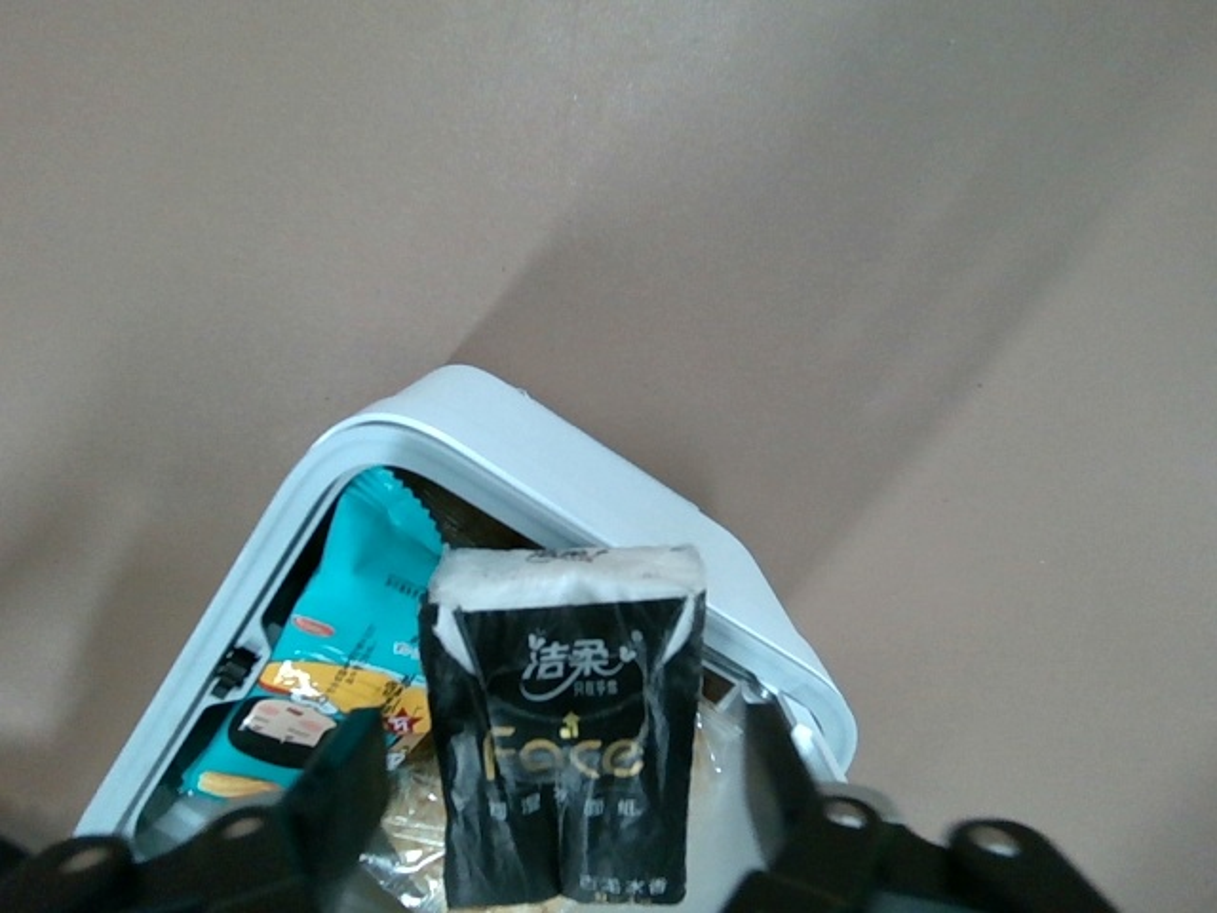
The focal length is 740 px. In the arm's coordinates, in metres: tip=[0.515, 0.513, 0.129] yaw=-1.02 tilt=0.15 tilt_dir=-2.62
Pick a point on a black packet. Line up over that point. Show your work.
Black packet: pixel (565, 723)
Spot straight below the gripper: (564, 727)
Error right in the picture ≈ 0.002 m
Error up in the picture ≈ 0.016 m
Picture right, in the arm's axes = (cos(yaw), sin(yaw)) = (cos(-1.02), sin(-1.02)) = (0.523, -0.852)
Picture up, in the arm's axes = (-sin(yaw), cos(yaw)) = (0.852, 0.523)
Move = error right × picture right + error up × picture up = 0.002 × (0.523, -0.852) + 0.016 × (0.852, 0.523) = (0.015, 0.007) m
Goal = tip + move = (0.515, 0.513) + (0.015, 0.007) = (0.530, 0.520) m
Distance to move = √(0.015² + 0.007²) = 0.017 m
Lined up before the move (within 0.02 m)? 0.017 < 0.02, so yes
